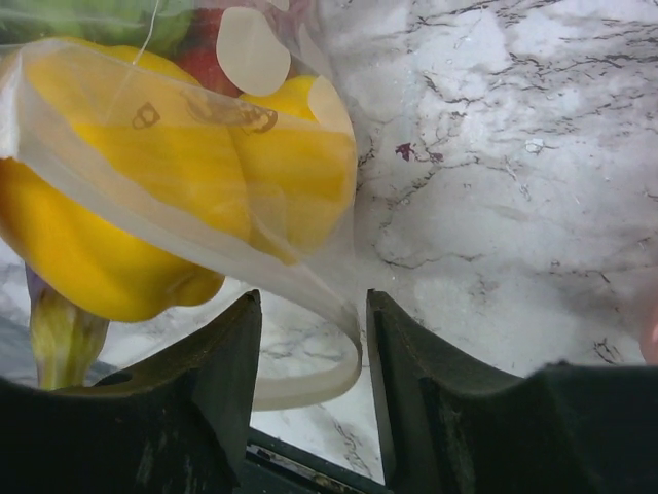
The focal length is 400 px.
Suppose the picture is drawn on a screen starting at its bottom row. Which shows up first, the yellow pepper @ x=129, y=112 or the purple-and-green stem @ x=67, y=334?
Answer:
the purple-and-green stem
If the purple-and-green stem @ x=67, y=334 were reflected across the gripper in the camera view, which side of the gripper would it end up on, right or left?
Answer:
right
